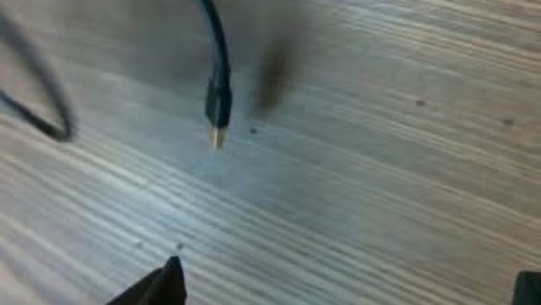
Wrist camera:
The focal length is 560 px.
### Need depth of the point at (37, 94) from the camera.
~14.2 inches

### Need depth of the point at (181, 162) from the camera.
~12.4 inches

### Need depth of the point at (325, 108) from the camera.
~10.1 inches

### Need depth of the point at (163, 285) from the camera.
~3.6 inches

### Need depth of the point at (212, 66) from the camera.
~11.2 inches

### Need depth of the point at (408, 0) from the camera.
~8.7 inches

